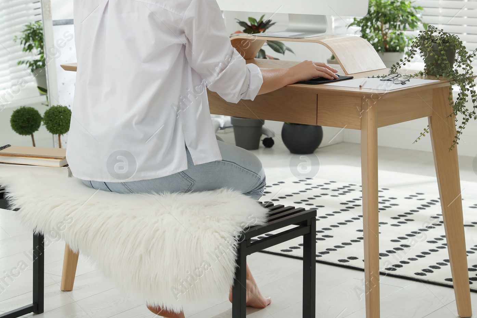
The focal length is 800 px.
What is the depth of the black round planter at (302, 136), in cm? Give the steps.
Opposite edges: (281, 137), (322, 137)
Physical size: about 24.5 cm
Size in pixels = 322 - 281 = 41 px
Distance from the camera = focal length * physical size / size in pixels = 800 * 24.5 / 41 = 478.0 cm
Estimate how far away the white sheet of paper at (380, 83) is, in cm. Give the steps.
Opposite edges: (326, 85), (435, 81)
Physical size: about 29.7 cm
Size in pixels = sqrt((435 - 326)^2 + (85 - 81)^2) = 109 px
Distance from the camera = focal length * physical size / size in pixels = 800 * 29.7 / 109 = 218.0 cm
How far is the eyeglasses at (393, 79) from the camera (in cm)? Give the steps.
Opposite edges: (381, 77), (409, 82)
Physical size: about 8.0 cm
Size in pixels = sqrt((409 - 381)^2 + (82 - 77)^2) = 28 px
Distance from the camera = focal length * physical size / size in pixels = 800 * 8.0 / 28 = 228.6 cm
